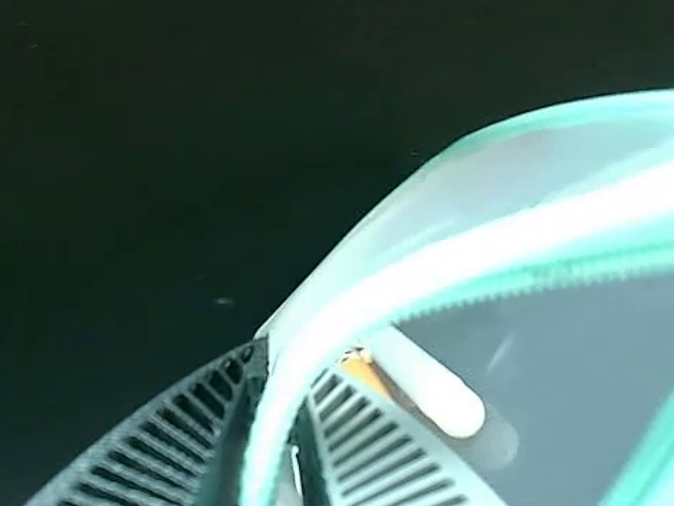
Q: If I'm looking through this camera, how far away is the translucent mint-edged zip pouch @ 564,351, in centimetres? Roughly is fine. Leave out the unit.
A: 26
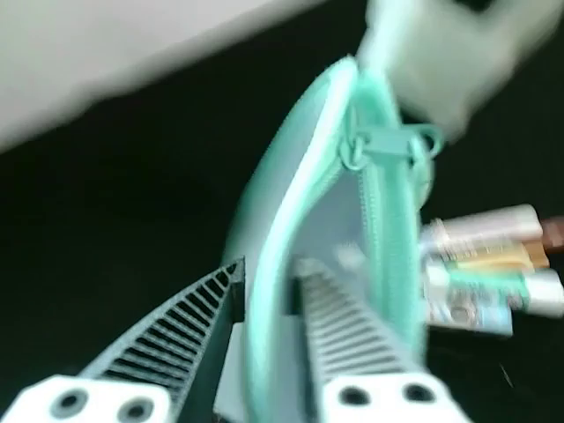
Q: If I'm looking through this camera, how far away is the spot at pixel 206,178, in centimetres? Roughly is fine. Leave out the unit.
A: 32
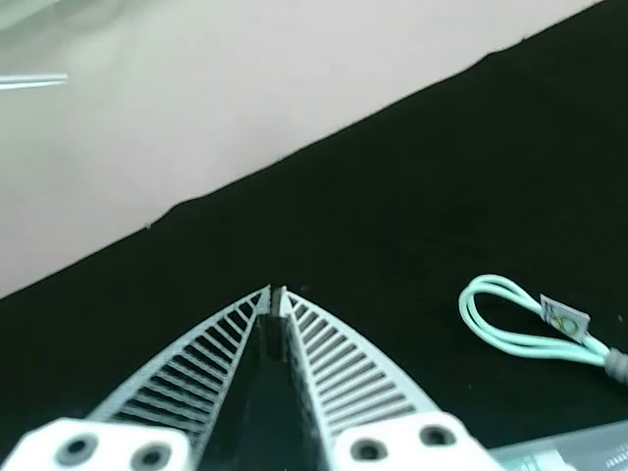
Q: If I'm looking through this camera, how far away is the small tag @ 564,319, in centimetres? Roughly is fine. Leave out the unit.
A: 28
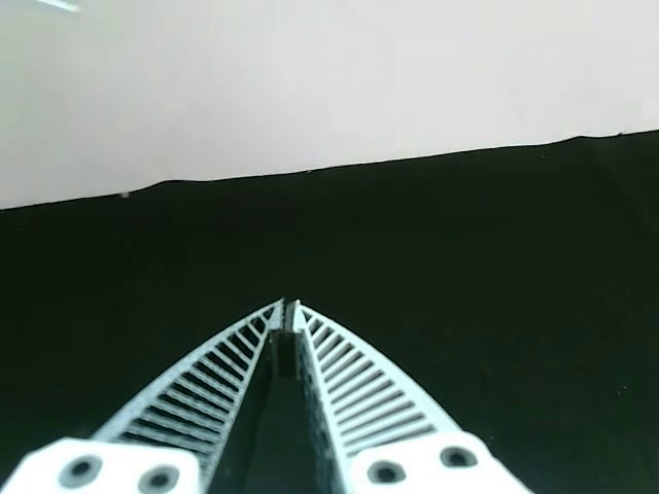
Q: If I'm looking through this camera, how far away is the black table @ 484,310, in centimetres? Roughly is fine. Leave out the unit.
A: 34
